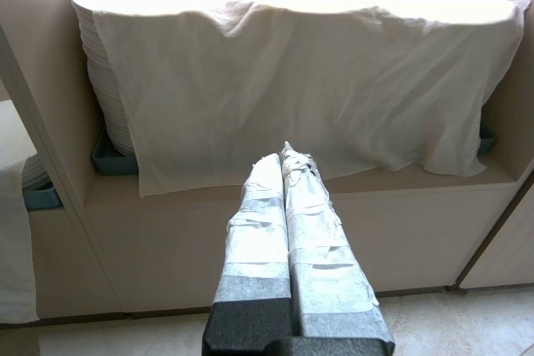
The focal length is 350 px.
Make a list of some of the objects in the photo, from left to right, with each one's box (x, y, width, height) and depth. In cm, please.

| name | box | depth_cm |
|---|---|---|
| stack of white plates | [22, 154, 28, 37] | 59.1 |
| blue tray | [23, 183, 39, 28] | 59.2 |
| blue tray | [91, 130, 48, 46] | 64.8 |

